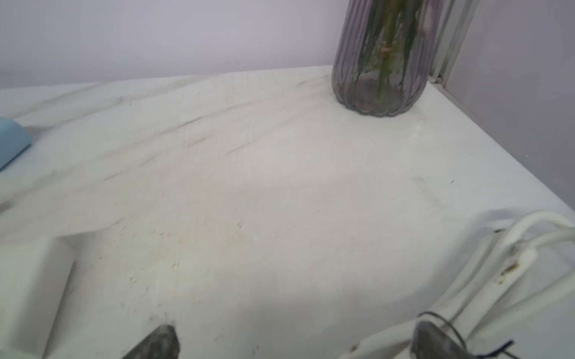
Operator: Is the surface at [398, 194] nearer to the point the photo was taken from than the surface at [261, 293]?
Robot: No
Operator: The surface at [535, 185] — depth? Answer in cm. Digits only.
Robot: 22
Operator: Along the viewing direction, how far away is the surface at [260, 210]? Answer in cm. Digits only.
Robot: 20
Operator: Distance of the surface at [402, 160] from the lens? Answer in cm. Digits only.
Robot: 23
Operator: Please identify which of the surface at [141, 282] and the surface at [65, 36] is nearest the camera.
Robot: surface at [141, 282]
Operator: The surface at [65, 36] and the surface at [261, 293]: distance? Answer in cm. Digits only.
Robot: 40
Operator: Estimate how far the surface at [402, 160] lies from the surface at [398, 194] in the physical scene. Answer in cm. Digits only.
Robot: 4
